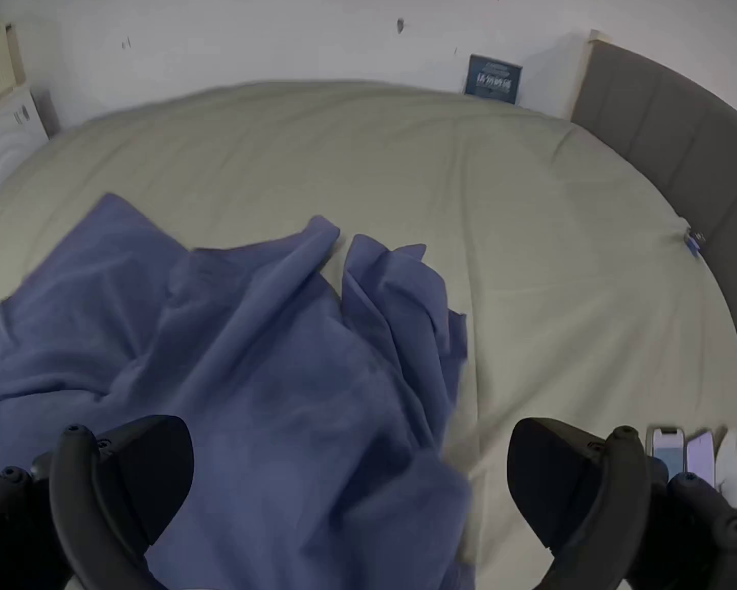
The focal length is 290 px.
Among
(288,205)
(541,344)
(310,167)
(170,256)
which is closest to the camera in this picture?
(541,344)

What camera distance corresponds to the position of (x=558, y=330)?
22.4 cm

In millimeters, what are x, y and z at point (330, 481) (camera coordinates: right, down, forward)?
(-20, 107, 143)

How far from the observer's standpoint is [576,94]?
649 mm

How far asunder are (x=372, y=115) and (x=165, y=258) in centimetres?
43.6

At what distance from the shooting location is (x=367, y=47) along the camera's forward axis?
0.66m

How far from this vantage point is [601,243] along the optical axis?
290 mm

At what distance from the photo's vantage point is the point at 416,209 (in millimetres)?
306

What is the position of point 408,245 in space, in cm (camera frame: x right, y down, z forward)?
(3.9, -4.6, 27.2)

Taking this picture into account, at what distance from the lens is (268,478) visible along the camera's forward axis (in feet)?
0.47

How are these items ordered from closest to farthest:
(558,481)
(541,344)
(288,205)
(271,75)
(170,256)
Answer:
(558,481), (541,344), (170,256), (288,205), (271,75)

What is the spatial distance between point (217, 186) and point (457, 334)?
327 millimetres

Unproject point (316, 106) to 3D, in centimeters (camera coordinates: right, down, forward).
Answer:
(-10.1, -38.5, 50.5)

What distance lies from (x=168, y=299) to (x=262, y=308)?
0.09 meters

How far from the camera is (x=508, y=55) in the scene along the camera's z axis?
2.063ft

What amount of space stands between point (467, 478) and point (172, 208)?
0.40 meters

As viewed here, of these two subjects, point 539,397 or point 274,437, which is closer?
point 274,437

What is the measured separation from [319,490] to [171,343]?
145 mm

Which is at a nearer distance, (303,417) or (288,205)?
(303,417)

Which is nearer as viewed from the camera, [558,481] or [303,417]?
[558,481]

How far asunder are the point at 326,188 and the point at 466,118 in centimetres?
39.0

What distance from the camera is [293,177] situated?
0.33 metres

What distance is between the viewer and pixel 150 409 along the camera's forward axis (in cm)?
15.4
